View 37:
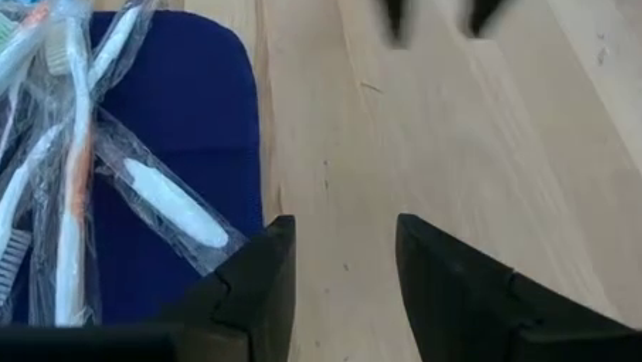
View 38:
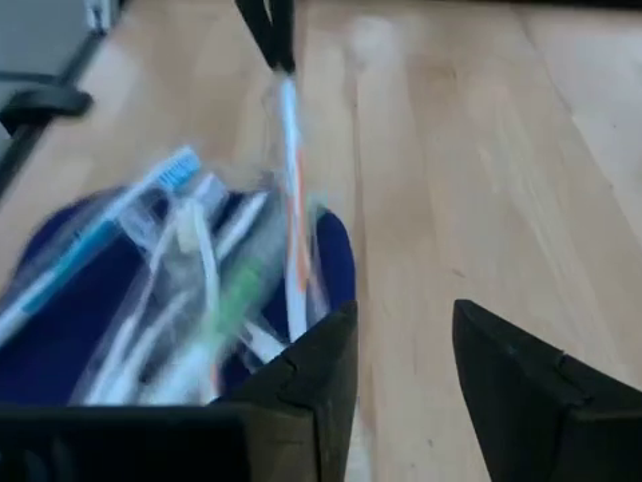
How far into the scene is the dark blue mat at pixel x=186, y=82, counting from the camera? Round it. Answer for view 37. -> around 23 cm
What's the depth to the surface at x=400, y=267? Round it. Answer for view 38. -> around 26 cm
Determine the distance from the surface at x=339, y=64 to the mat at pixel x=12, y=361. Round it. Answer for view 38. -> around 33 cm
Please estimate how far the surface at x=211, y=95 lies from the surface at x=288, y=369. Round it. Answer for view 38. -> around 34 cm
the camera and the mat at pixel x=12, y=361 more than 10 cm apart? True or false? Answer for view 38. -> true
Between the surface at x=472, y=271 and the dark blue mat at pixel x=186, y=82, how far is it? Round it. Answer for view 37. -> around 20 cm
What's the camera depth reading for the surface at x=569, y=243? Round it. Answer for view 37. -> around 22 cm
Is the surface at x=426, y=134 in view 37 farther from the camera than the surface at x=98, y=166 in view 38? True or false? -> false
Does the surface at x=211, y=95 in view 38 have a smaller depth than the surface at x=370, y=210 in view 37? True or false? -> false
